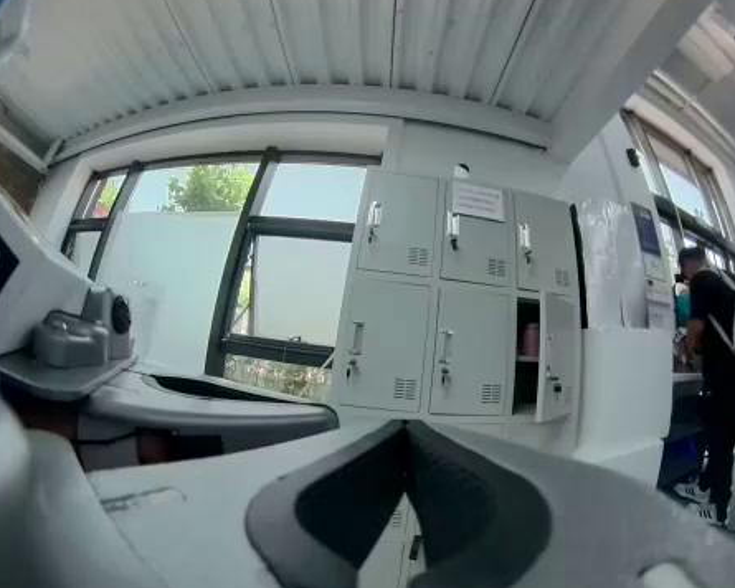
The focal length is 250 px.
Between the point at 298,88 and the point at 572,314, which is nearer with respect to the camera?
the point at 572,314

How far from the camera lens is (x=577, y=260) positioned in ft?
2.77

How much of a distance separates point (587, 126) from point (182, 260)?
125.02 inches

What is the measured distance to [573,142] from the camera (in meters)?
1.26

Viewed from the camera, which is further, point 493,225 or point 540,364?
point 493,225

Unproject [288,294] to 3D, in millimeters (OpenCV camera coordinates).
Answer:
(-560, 6, 1760)

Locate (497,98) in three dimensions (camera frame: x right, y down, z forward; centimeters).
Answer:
(89.9, -144.8, 138.2)

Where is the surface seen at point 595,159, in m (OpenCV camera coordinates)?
(1.916, -1.192, 1.454)

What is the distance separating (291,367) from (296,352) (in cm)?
11.3

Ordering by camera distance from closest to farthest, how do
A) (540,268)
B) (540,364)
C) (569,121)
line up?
1. (540,364)
2. (540,268)
3. (569,121)

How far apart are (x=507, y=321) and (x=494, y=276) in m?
0.17

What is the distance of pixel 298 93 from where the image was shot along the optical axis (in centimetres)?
157.5

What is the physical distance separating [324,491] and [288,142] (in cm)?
232.5

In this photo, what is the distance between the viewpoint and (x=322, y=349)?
1552mm

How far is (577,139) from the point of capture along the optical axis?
4.021ft

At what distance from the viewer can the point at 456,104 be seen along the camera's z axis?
147.5 centimetres

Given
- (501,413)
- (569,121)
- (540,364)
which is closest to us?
(540,364)

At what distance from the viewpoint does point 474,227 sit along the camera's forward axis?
880 millimetres

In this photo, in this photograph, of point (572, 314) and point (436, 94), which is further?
point (436, 94)

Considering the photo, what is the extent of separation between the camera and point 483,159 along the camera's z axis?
1495 mm

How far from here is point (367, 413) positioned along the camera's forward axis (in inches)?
30.03

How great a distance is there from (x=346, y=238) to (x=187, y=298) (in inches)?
51.98

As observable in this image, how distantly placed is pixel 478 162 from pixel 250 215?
1.68 m
